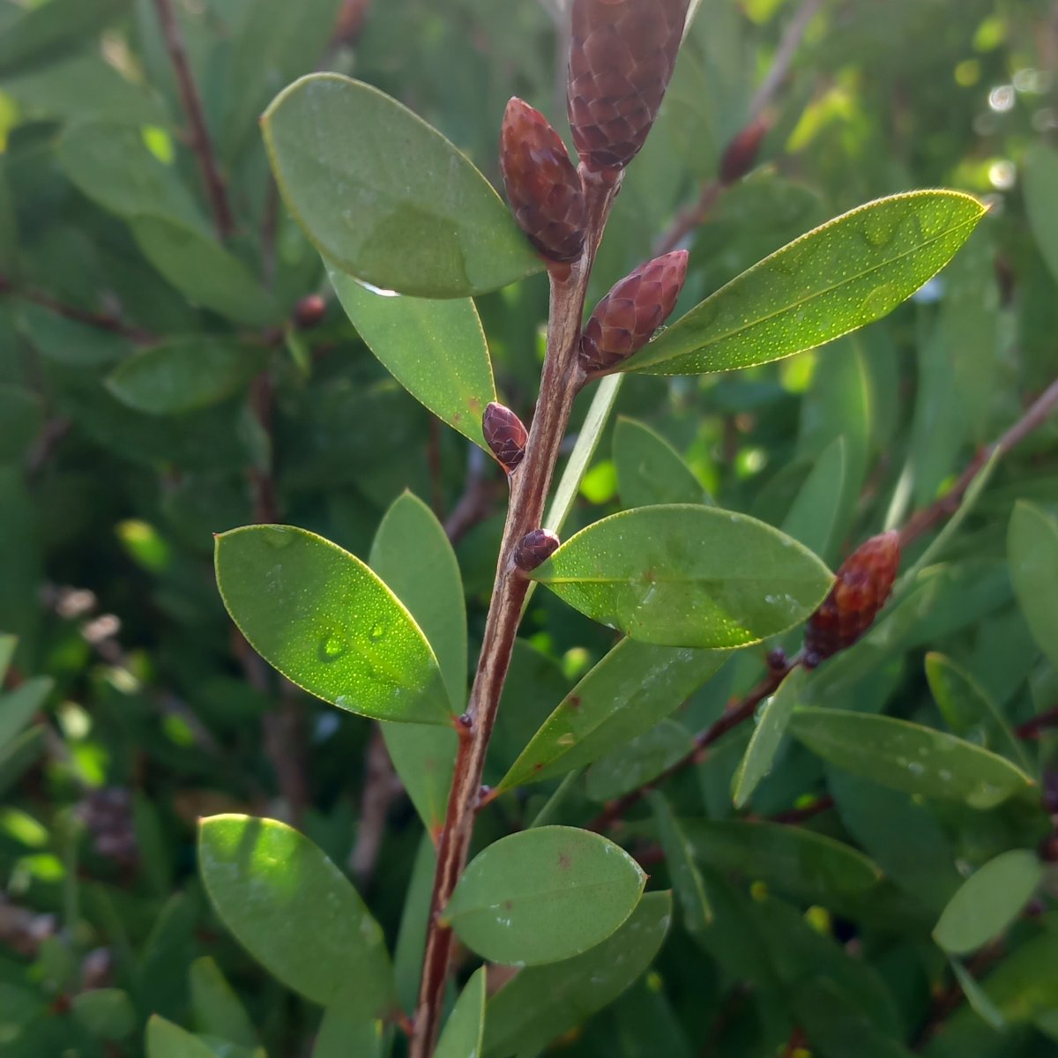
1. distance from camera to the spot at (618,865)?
Approx. 180 millimetres
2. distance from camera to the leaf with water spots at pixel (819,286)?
Approx. 171 millimetres
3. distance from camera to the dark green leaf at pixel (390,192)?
Approx. 154 millimetres
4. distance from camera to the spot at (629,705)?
Approx. 201 millimetres
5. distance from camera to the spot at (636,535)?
Approx. 174 millimetres
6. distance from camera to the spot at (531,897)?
Approx. 194 millimetres
